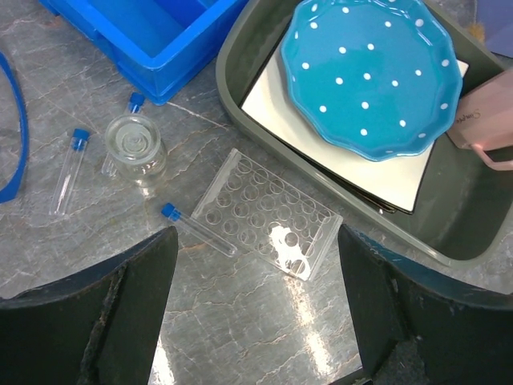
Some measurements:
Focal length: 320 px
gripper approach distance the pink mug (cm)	19.9
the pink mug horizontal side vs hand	right
